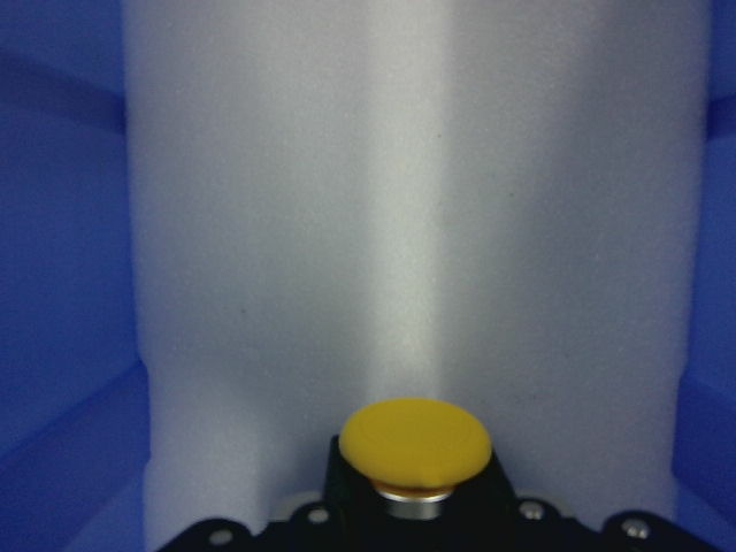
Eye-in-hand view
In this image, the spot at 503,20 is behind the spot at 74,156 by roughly 2.4 cm.
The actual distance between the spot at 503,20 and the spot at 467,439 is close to 12.2 cm.
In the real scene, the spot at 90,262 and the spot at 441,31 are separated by 11.9 cm, point to point.
